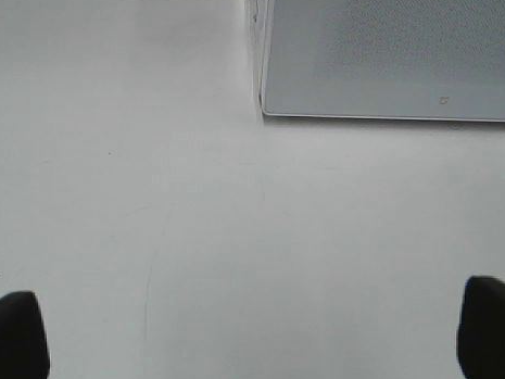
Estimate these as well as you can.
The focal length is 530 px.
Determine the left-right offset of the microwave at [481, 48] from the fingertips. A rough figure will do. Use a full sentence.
Relative to the jaws, the side-to-side position of the microwave at [481, 48] is 207 mm right.
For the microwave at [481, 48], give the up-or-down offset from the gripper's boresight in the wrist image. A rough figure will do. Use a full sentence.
Viewed through the wrist-mounted camera, the microwave at [481, 48] is displaced vertically from the gripper's boresight by 38 mm up.
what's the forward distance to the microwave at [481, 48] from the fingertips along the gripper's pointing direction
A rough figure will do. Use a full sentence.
The along-axis distance from the fingertips to the microwave at [481, 48] works out to 395 mm.
